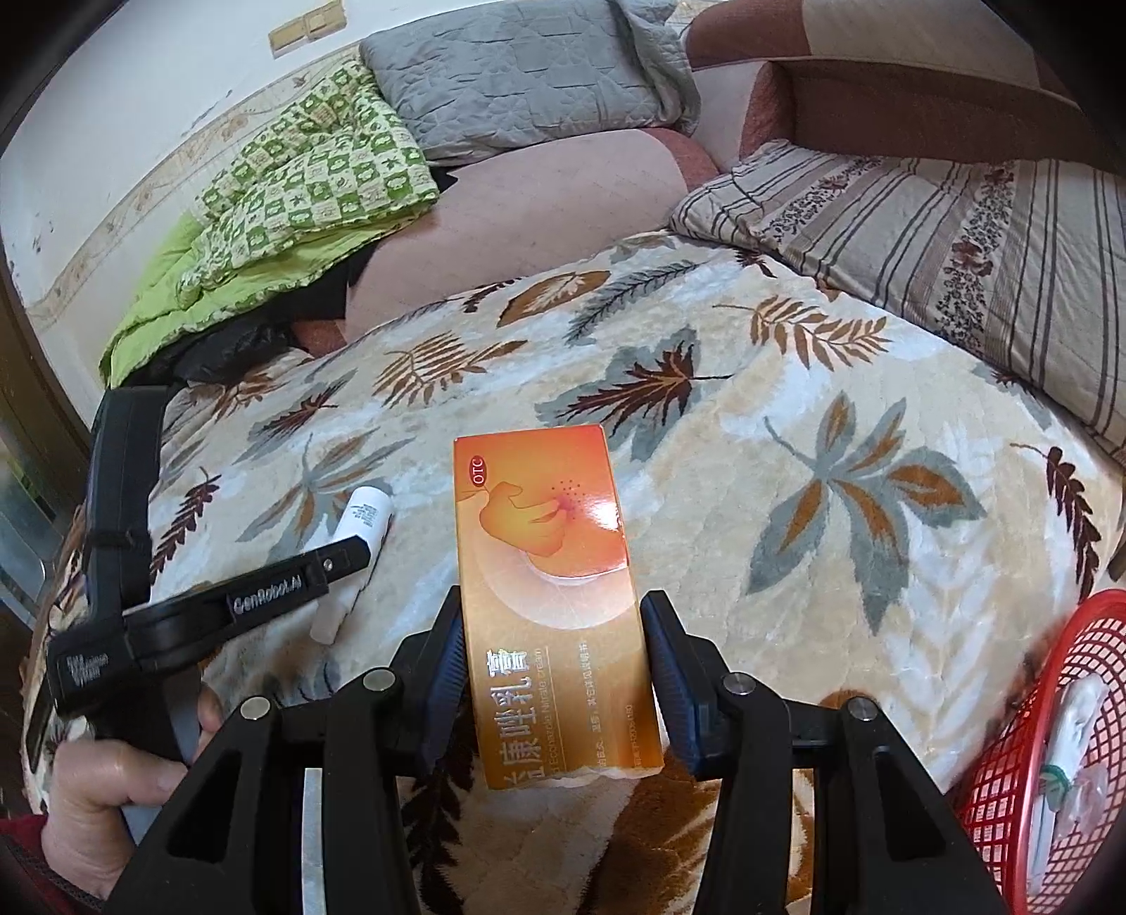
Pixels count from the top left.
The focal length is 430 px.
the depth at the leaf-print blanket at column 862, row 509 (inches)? Depth: 7.0 inches.
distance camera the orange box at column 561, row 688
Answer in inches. Estimated at 3.8 inches.
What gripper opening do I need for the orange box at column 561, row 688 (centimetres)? About 4.4 centimetres, judging by the image.
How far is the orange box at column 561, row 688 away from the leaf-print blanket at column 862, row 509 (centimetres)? Looks like 17.8 centimetres.
